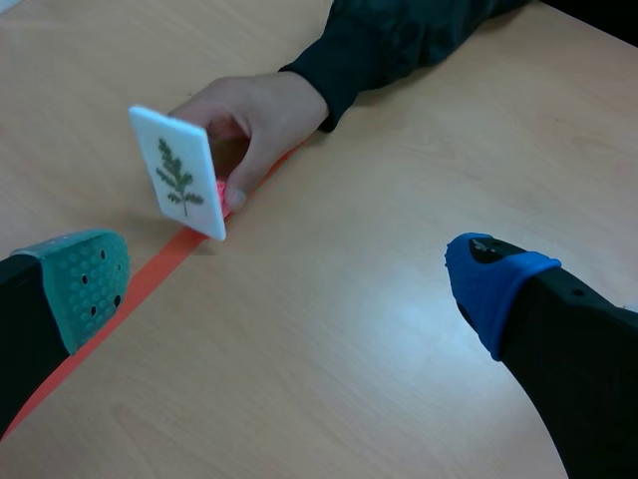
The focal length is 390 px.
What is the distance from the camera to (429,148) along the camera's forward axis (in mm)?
374

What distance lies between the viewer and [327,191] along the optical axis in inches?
13.60

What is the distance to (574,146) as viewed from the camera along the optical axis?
39.1 centimetres

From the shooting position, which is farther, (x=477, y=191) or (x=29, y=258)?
(x=477, y=191)

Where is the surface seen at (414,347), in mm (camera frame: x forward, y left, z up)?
(295, -67, -84)

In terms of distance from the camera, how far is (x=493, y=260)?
9.1cm

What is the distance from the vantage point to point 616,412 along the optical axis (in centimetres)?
6.2

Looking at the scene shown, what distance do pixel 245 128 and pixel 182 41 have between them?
194 millimetres

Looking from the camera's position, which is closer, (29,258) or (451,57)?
(29,258)

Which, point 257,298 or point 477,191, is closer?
point 257,298

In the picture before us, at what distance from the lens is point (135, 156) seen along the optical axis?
344 millimetres

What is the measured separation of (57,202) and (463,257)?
339 millimetres

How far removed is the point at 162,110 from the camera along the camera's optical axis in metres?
0.37

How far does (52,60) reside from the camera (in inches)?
14.97

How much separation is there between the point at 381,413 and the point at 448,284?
114mm

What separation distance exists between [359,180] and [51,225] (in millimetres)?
259

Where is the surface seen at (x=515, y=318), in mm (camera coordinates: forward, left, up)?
(87, -43, -18)

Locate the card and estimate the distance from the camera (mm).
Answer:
(180, 184), 258 mm
